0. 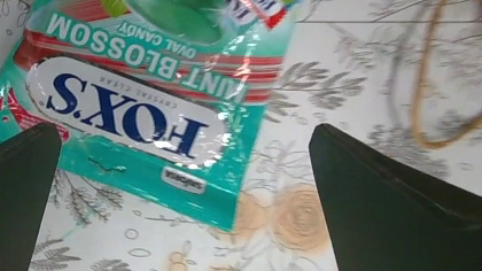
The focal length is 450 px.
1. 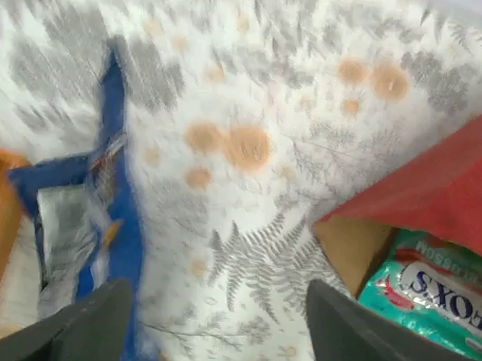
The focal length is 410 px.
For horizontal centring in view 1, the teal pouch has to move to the left.
